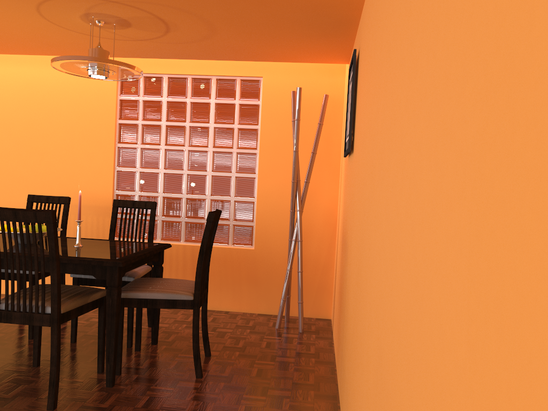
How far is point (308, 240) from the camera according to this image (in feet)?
11.2

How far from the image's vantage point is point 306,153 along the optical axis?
340 centimetres

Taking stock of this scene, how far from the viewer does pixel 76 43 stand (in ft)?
9.12

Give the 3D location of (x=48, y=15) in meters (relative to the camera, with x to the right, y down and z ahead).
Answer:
(-1.10, -0.93, 2.32)

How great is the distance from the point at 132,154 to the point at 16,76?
1073mm

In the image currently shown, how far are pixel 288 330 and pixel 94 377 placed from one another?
128cm

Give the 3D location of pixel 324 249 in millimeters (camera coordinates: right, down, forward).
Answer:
(360, 313, 3410)

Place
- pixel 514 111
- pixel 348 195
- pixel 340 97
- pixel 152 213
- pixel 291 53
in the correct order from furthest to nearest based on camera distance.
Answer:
pixel 340 97 → pixel 152 213 → pixel 291 53 → pixel 348 195 → pixel 514 111

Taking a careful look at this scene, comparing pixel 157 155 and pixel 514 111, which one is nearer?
pixel 514 111

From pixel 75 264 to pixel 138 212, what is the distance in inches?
36.6

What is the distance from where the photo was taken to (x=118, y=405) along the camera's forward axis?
1.96 meters

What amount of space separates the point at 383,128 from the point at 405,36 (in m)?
0.28

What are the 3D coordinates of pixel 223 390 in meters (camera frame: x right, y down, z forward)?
(-0.23, 0.84, 2.16)

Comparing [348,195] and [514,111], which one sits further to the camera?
[348,195]

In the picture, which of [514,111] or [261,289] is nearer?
[514,111]

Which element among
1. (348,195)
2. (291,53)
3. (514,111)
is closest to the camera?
(514,111)

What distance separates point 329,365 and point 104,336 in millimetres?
1162

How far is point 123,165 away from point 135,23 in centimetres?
138

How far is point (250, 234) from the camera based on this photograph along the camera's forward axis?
3.47 meters

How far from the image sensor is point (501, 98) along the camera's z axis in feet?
1.29

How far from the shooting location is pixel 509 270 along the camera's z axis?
14.1 inches

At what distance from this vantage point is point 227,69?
343 centimetres

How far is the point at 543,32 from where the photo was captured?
32cm
